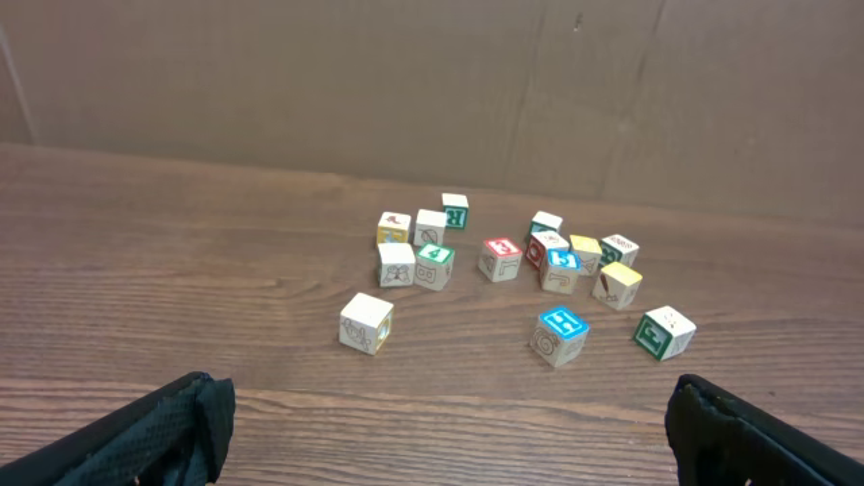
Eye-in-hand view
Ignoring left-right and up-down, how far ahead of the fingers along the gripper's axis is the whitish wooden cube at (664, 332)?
About 21.6 centimetres.
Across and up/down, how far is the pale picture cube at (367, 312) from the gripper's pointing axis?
Left 4.8 centimetres, down 11.5 centimetres.
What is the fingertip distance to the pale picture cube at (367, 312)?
About 23.4 centimetres.
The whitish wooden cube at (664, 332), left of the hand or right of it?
Right.
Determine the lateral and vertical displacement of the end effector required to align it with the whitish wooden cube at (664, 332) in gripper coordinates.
Right 18.8 centimetres, down 14.9 centimetres.
